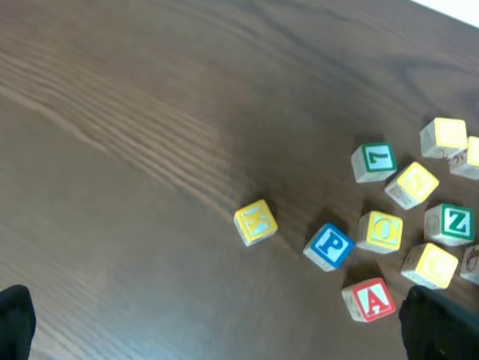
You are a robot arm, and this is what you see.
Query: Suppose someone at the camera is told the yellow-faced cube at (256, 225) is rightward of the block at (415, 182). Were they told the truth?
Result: no
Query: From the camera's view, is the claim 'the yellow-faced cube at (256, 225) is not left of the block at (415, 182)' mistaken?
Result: yes
